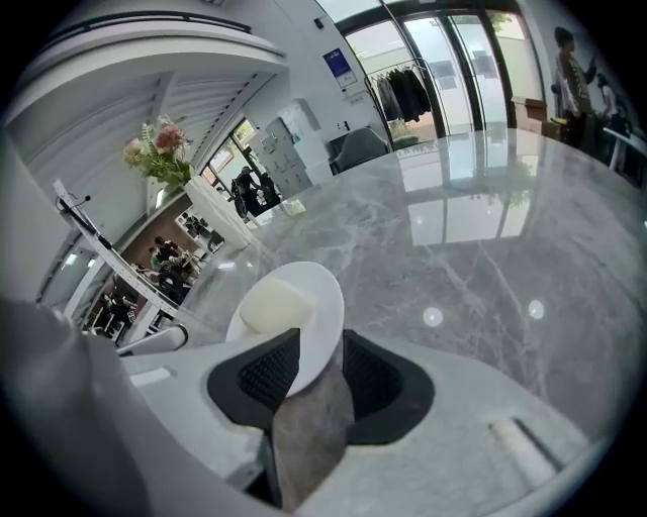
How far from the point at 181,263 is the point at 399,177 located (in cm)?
481.7

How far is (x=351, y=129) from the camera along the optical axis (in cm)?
220.9

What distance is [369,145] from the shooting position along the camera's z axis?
3.700 feet

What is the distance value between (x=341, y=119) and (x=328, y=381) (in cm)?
322.8

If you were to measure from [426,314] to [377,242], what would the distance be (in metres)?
0.099

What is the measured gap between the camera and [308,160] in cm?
249.9

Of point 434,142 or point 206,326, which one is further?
point 434,142

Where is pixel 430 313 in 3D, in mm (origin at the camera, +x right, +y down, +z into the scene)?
(85, 44, 99)

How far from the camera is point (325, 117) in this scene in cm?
217.1

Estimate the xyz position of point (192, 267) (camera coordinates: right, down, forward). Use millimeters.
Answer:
(-3711, 303, 3688)

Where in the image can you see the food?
(270,304)

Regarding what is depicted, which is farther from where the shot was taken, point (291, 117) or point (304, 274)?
point (291, 117)

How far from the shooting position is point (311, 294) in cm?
16.1

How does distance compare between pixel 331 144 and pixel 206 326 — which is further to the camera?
pixel 331 144

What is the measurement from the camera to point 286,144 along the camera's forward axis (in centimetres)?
242.5

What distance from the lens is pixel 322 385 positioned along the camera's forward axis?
0.097 m

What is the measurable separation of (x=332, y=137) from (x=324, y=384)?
3262 mm

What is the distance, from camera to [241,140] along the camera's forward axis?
10.624ft
